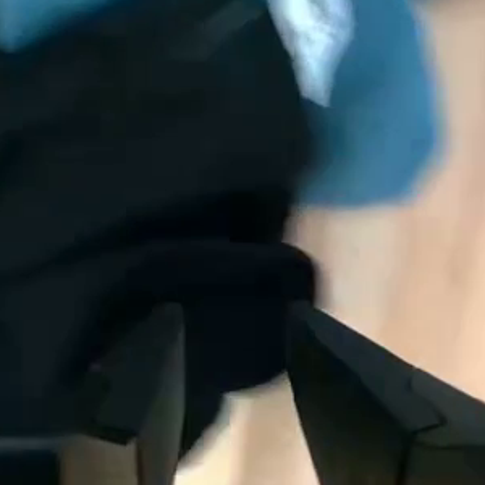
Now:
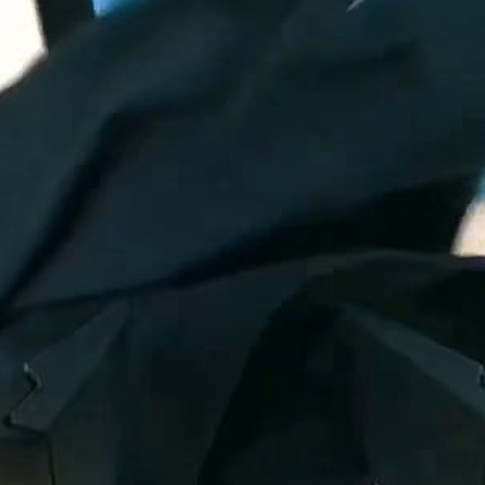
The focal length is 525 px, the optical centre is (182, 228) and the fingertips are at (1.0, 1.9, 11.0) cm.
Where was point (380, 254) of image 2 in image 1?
[206, 247]
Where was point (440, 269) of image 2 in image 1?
[257, 256]
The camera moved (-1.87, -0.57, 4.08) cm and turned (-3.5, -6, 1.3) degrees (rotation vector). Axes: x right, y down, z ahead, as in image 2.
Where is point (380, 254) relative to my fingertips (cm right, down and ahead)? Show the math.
In image 1: (206, 247)
Lens distortion: small
Without the rotation = (206, 247) rotated by (3.5, 6, -1.3) degrees = (262, 214)
Shift in x = 262 - 380 = -118 px
Pixels from centre = 262 - 182 = 80 px
Depth = (focal length * move right - pixels from centre * move ahead) / shift = (525 * (-1.87) - 80 * 4.08) / (-118) = (-981.75 - 326.4) / (-118) = -1308.15 / (-118) = 11.1 cm
Right of the camera = (x - centre x) * depth / focal length = (380 - 182) * 11.1 / 525 = 4.2 cm
Down from the camera = (y - centre y) * depth / focal length = (254 - 228) * 11.1 / 525 = 0.5 cm
From the fingertips = (right, down, depth) - fingertips = (4.2, 0.5, 11.1) - (1.0, 1.9, 11.0) = (3.2, -1.4, 0.1) cm
Between the fingers? maybe
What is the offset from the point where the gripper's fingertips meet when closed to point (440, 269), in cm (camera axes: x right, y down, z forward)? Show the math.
In image 1: (257, 256)
Lens distortion: small
Without the rotation = (257, 256) rotated by (3.5, 6, -1.3) degrees = (314, 222)
Shift in x = 314 - 440 = -126 px
Pixels from centre = 314 - 182 = 132 px
Depth = (focal length * move right - pixels from centre * move ahead) / shift = (525 * (-1.87) - 132 * 4.08) / (-126) = (-981.75 - 538.56) / (-126) = -1520.31 / (-126) = 12.1 cm
Right of the camera = (x - centre x) * depth / focal length = (440 - 182) * 12.1 / 525 = 5.9 cm
Down from the camera = (y - centre y) * depth / focal length = (269 - 228) * 12.1 / 525 = 0.9 cm
From the fingertips = (right, down, depth) - fingertips = (5.9, 0.9, 12.1) - (1.0, 1.9, 11.0) = (4.9, -1.0, 1.1) cm
Between the fingers? maybe
